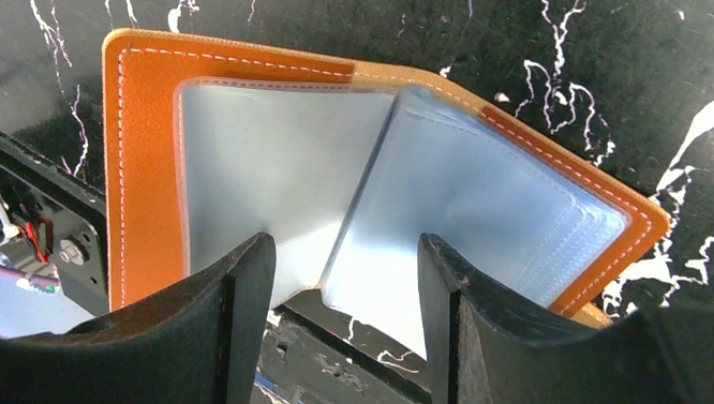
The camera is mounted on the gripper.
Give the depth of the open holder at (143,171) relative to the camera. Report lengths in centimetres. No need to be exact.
about 12 cm
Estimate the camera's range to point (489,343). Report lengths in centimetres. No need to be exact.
about 6 cm
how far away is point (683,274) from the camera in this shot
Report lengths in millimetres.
about 130 mm
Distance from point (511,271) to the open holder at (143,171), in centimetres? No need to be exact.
about 11 cm
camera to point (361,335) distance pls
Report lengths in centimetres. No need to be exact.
about 21 cm
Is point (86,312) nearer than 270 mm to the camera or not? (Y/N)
N
